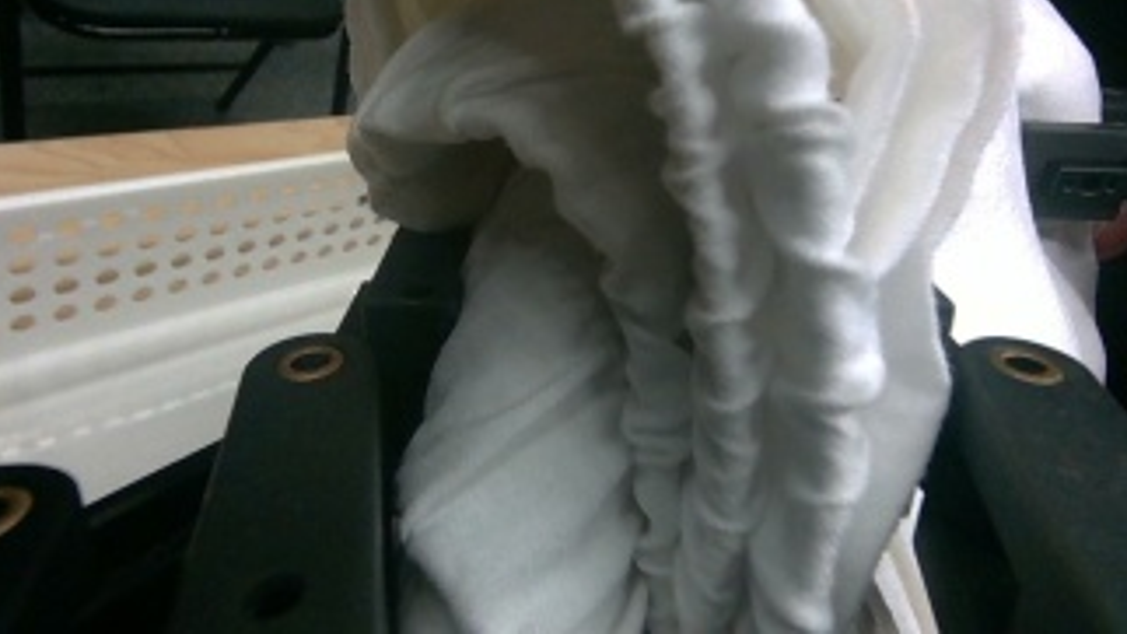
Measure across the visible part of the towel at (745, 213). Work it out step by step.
Real span ≈ 6.1 cm
Endpoints: (386, 213), (957, 213)
Span in the image = 957 - 386 = 571 px
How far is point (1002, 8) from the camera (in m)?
0.07
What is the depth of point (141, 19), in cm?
81.8
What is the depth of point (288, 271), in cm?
38.0
